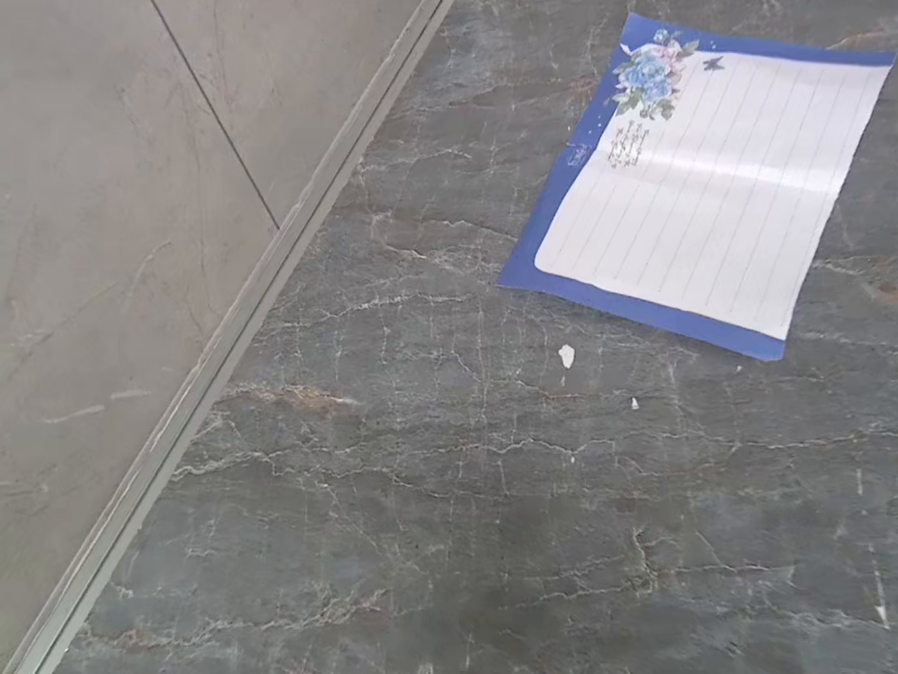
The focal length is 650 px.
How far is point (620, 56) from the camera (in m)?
0.34
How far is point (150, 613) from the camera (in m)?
0.27
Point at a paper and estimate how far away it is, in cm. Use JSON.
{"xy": [679, 219], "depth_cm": 28.2}
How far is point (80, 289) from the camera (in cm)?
31.1
